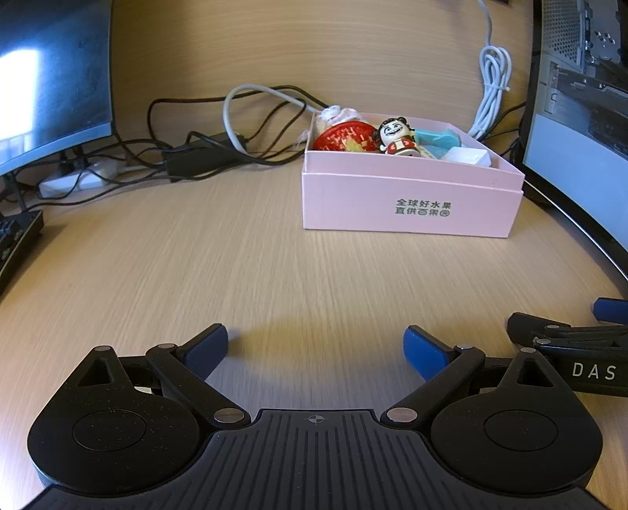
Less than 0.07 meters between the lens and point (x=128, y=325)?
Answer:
No.
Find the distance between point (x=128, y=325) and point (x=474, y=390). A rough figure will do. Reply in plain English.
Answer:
The real-world distance between point (x=128, y=325) and point (x=474, y=390) is approximately 0.19 meters.
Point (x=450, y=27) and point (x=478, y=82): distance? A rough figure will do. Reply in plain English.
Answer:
Between point (x=450, y=27) and point (x=478, y=82), the distance is 0.09 meters.
